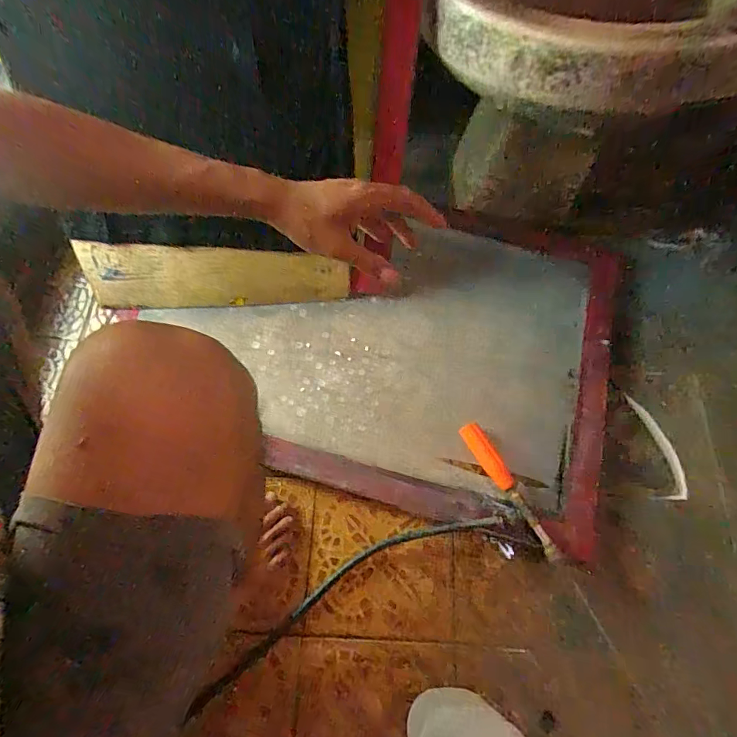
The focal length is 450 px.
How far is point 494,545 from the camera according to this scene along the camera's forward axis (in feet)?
2.00

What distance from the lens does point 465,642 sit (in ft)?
1.91

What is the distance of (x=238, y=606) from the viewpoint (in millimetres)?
587

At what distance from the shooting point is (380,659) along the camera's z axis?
570mm

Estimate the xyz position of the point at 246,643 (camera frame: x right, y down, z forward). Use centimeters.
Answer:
(-15.7, 35.4, 57.5)

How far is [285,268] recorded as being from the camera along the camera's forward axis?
0.68m

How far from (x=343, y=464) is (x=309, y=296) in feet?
0.87

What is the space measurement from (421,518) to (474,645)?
0.17 m

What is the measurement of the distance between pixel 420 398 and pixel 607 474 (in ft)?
1.01

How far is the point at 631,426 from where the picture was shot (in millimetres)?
702

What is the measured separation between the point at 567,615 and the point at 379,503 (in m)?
0.29

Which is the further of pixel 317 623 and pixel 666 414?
pixel 666 414

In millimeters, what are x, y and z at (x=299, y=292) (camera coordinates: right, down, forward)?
(-108, -119, 702)

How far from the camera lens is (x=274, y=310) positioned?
0.70 m

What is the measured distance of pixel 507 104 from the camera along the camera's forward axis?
20.96 inches

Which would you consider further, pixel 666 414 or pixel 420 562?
pixel 666 414

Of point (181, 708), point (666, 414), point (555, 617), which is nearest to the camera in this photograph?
point (181, 708)

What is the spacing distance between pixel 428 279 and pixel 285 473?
37.2 centimetres

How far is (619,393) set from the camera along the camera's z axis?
717mm

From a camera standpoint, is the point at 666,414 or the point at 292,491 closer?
the point at 292,491

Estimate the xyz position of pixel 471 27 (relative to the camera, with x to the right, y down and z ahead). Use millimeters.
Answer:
(109, -362, 475)

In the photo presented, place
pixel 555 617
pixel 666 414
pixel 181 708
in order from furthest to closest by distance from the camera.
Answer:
pixel 666 414, pixel 555 617, pixel 181 708

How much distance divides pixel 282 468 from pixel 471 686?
367mm
